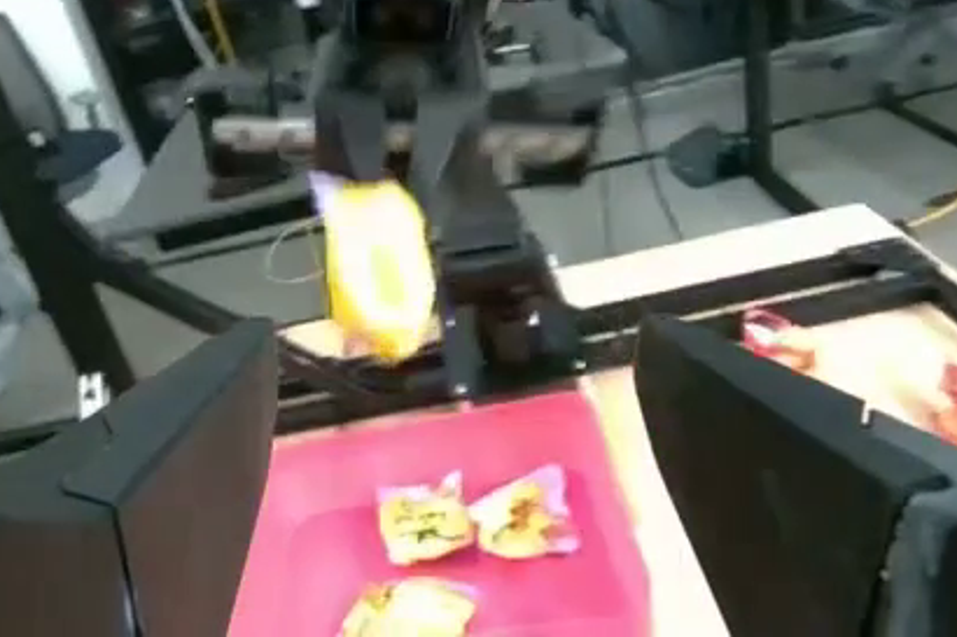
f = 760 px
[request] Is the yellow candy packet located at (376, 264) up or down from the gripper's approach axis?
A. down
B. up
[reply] A. down
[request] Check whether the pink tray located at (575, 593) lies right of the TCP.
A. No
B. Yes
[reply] B. Yes
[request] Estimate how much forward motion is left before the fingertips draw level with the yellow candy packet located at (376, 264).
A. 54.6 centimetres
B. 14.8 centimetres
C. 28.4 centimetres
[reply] B. 14.8 centimetres
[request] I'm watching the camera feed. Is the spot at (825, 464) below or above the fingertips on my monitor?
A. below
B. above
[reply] A. below
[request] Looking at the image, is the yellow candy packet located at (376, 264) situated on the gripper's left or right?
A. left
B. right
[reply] A. left
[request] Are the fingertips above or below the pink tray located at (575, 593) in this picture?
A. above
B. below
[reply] A. above
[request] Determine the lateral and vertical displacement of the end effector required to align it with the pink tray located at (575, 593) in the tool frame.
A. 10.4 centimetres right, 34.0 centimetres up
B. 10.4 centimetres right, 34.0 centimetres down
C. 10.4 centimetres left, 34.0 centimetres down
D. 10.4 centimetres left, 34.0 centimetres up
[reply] B. 10.4 centimetres right, 34.0 centimetres down
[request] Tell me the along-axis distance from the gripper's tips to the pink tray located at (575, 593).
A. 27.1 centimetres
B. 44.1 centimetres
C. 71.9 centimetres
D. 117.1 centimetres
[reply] A. 27.1 centimetres
